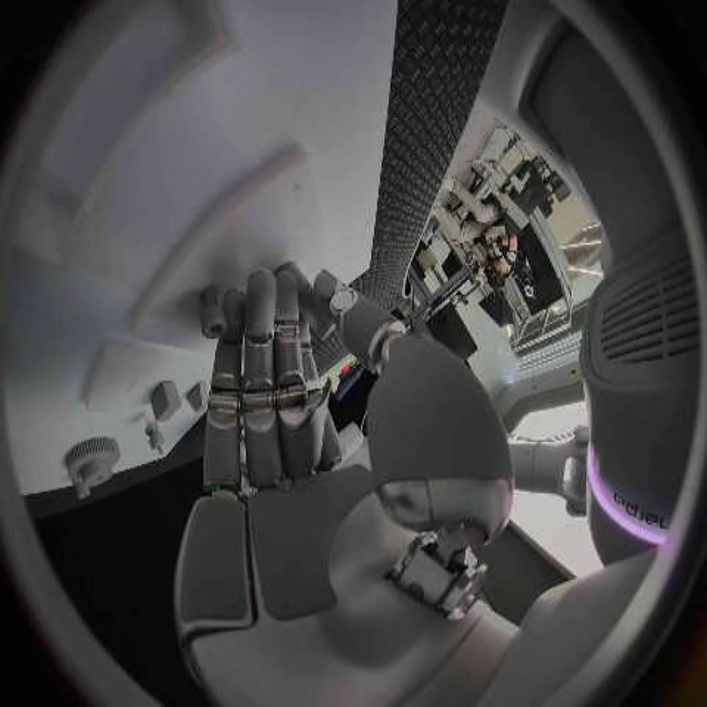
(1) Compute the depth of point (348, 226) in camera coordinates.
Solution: 13 cm
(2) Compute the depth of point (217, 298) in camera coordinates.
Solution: 9 cm
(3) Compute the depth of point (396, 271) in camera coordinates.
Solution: 32 cm
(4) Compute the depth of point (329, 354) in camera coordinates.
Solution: 46 cm
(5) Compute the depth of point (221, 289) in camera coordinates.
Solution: 9 cm
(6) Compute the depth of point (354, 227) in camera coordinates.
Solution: 14 cm
